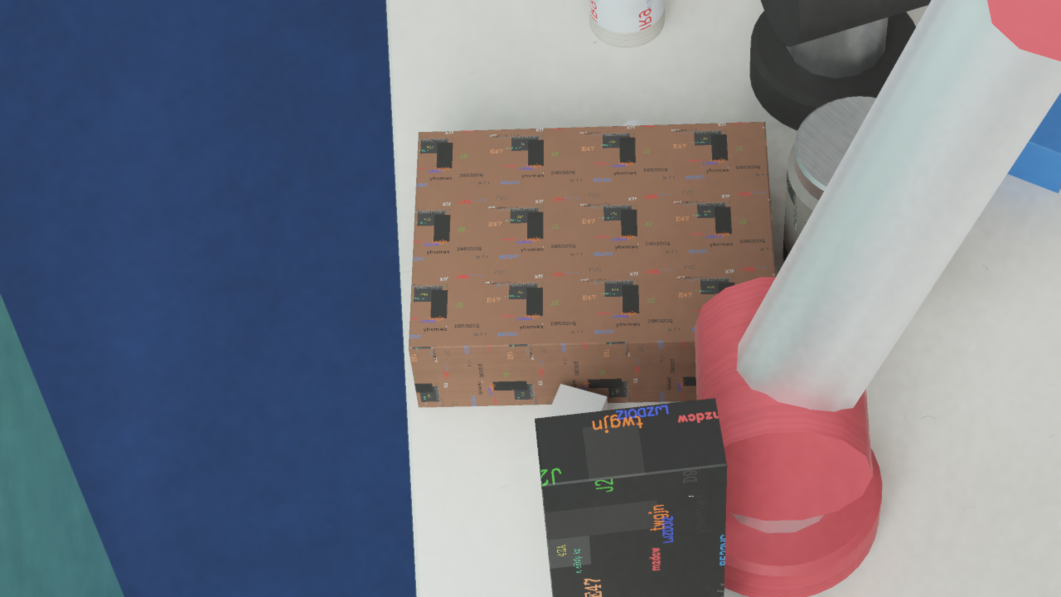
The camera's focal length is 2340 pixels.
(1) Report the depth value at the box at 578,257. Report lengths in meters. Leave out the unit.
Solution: 1.35
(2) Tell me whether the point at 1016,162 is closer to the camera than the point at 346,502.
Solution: Yes
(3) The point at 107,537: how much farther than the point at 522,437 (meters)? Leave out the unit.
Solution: 1.07
